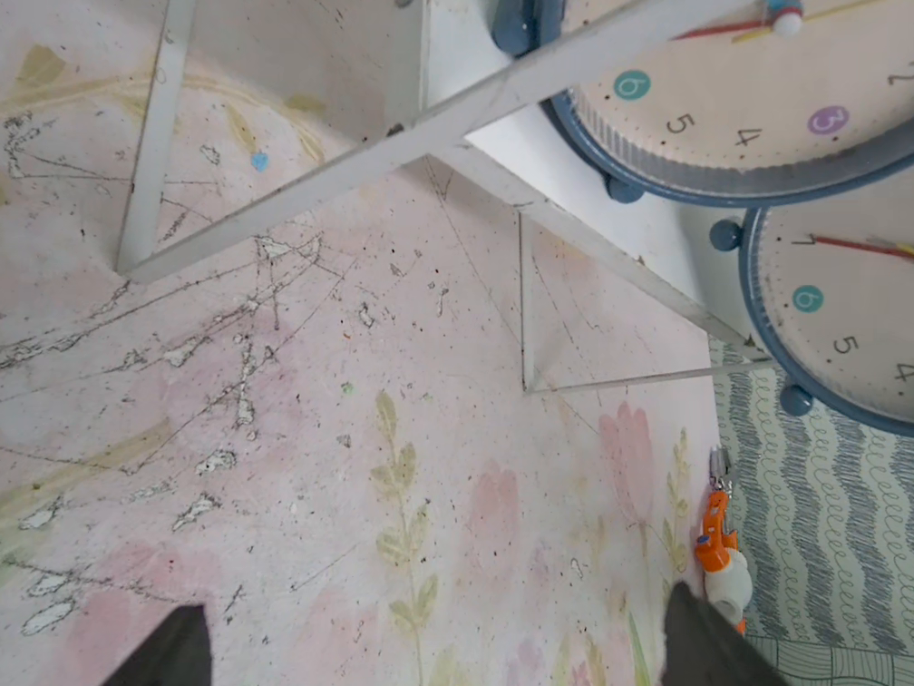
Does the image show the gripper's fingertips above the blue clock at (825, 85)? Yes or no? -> No.
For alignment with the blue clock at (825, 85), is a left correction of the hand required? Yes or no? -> No.
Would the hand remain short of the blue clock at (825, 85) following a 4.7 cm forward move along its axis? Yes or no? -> Yes.
